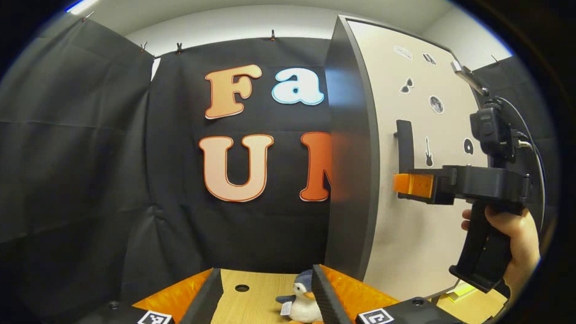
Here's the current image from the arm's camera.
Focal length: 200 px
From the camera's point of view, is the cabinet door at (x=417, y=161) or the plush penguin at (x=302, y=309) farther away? plush penguin
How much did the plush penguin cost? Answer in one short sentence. I can't tell its price from the photo.
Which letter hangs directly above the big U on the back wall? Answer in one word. F
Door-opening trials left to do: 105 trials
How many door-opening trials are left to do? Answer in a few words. 105 trials
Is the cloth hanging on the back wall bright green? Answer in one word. No
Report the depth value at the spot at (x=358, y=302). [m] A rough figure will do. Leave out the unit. 0.08
